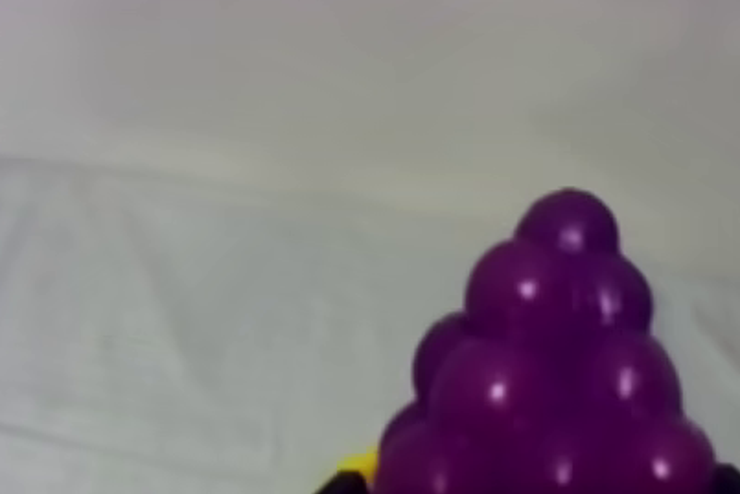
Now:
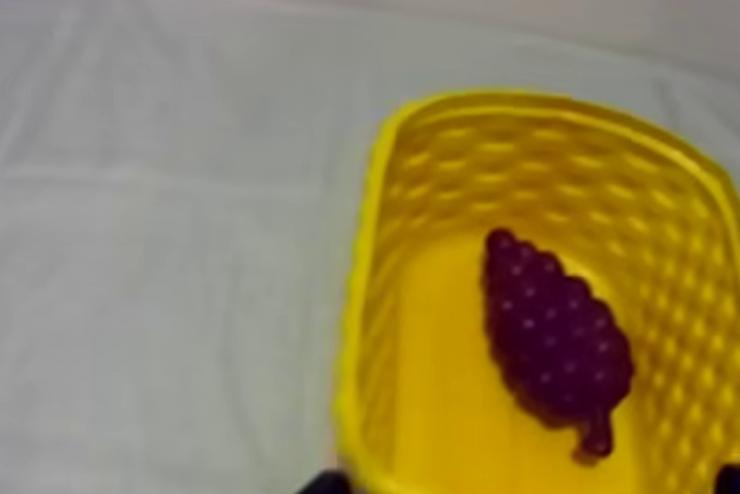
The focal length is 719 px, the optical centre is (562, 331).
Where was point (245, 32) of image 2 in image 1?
[186, 233]
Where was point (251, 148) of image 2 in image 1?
[192, 403]
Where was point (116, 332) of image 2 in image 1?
out of view
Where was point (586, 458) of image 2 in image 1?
out of view
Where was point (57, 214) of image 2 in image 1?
out of view
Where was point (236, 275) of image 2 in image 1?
out of view
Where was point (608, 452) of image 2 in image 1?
out of view
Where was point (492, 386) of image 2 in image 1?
out of view
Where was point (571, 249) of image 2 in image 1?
out of view
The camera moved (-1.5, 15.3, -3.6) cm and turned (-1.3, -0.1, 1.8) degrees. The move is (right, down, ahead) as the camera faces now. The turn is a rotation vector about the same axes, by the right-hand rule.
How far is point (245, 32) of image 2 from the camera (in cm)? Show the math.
In image 1: (186, 233)
Lens distortion: too large to triangulate
Estimated depth ≈ 45.4 cm
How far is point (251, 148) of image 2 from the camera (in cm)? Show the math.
In image 1: (192, 403)
Lens distortion: too large to triangulate
Estimated depth ≈ 40.6 cm
